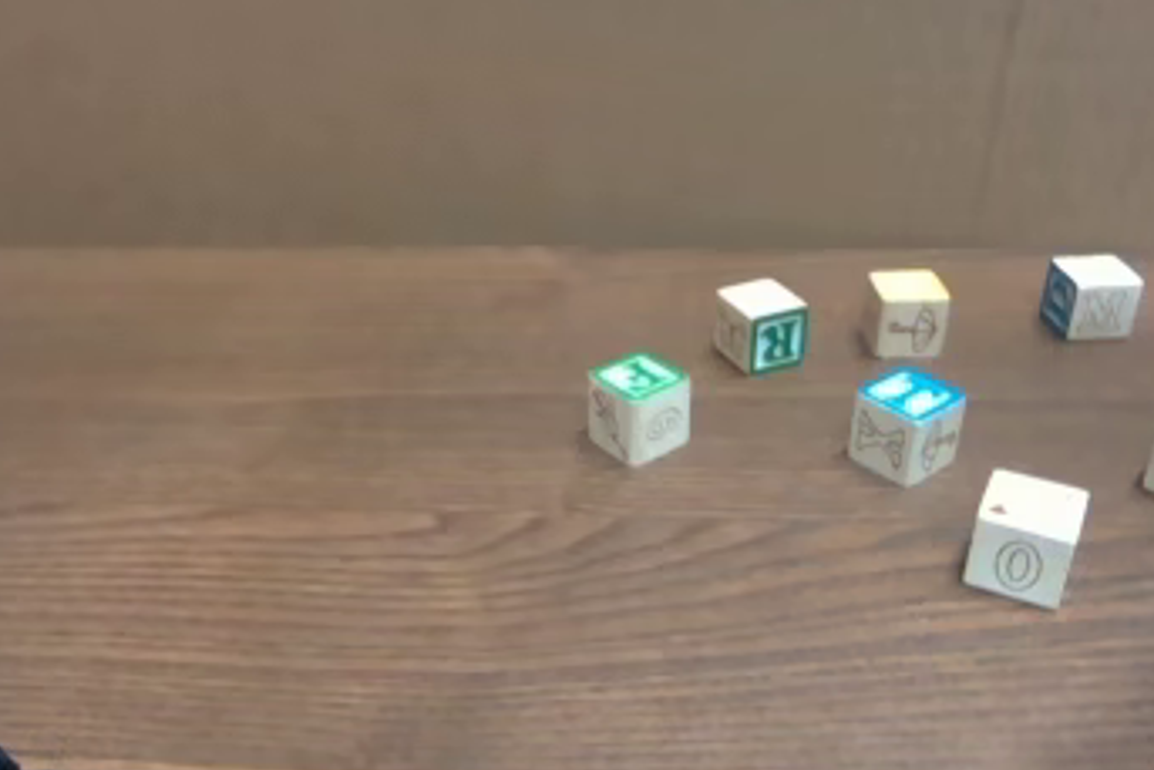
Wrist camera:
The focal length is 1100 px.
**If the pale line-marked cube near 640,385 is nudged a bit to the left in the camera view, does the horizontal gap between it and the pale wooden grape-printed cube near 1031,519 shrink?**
No.

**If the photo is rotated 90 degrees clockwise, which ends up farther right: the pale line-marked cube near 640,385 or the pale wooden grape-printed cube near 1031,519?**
The pale line-marked cube.

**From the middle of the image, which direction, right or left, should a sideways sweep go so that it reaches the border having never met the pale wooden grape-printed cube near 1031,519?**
Left.

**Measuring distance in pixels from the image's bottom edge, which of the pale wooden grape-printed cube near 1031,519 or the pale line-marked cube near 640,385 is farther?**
The pale line-marked cube.

